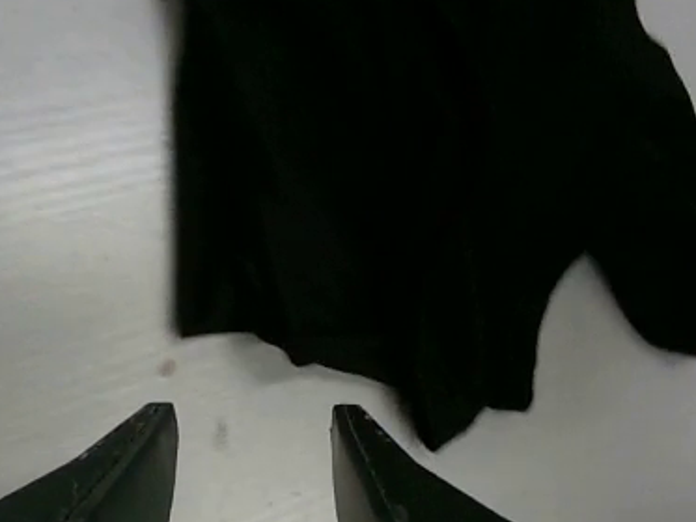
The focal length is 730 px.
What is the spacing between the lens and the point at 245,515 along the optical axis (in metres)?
0.23

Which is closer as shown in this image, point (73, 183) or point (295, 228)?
point (73, 183)

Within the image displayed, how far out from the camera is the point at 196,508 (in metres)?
0.22

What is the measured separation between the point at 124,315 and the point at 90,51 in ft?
0.26

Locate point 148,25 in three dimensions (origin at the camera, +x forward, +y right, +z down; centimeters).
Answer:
(22.8, -6.2, -7.3)

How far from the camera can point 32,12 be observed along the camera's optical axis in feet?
0.69

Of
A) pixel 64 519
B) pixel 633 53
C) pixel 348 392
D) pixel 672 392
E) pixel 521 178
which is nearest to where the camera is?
pixel 64 519

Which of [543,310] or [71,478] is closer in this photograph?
[71,478]

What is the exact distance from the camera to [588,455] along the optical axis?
31.1cm

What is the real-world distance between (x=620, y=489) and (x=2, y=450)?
10.02 inches

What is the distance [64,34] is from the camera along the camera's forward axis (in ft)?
0.70

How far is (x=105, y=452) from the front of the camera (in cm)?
10.8

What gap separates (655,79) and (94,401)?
265 mm

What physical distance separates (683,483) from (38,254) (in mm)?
300

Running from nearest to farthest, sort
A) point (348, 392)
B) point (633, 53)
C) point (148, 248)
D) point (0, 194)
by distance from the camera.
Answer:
point (0, 194) < point (148, 248) < point (348, 392) < point (633, 53)

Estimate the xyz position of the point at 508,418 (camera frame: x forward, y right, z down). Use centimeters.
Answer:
(28.9, 6.3, 6.3)

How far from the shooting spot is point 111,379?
0.21 metres

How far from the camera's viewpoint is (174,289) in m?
0.22

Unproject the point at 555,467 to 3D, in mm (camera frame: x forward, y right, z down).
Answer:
(300, 85, 85)

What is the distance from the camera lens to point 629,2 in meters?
0.33

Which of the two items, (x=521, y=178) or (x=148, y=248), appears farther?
(x=521, y=178)

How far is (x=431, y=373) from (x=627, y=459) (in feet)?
0.40

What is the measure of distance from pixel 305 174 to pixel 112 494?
0.16 m
